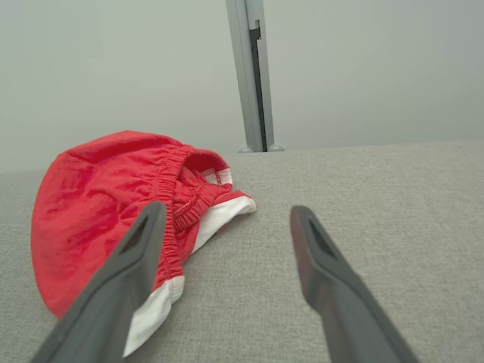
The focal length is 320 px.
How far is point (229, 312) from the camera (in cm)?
20.8
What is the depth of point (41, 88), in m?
0.75
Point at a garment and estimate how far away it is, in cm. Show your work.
Position in the image: (131, 169)
Edge pixels: (51, 310), (187, 145)
Size in the image = sqrt((187 - 51)**2 + (310 - 145)**2) = 214 px
Physical size ~ 16.4 cm
Distance from the camera = focal length * physical size / size in the image = 320 * 16.4 / 214 = 24.5 cm
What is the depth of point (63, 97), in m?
0.75
